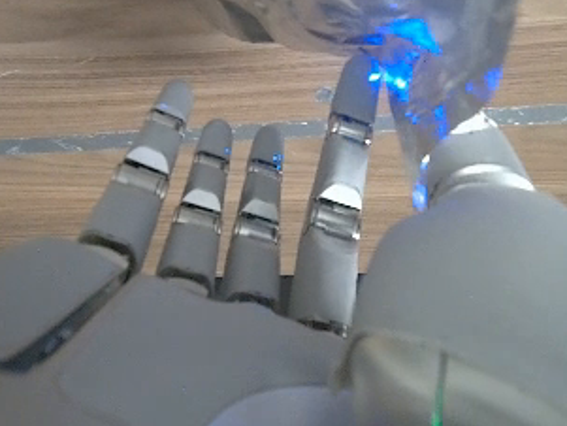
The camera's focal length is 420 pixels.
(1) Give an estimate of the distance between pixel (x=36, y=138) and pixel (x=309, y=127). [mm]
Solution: 216
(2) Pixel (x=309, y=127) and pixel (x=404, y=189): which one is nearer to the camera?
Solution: pixel (x=309, y=127)
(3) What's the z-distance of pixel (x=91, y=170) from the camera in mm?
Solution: 365
